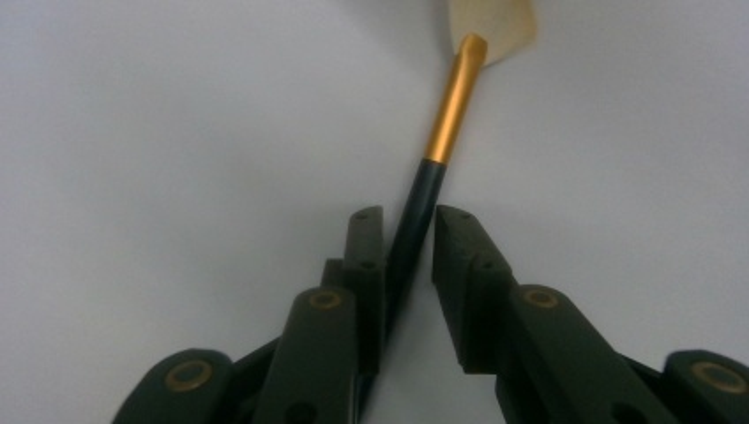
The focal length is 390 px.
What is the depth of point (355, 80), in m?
0.110
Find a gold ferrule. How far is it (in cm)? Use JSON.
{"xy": [472, 53], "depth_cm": 10.5}
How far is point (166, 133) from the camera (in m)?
0.113
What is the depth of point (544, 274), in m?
0.109
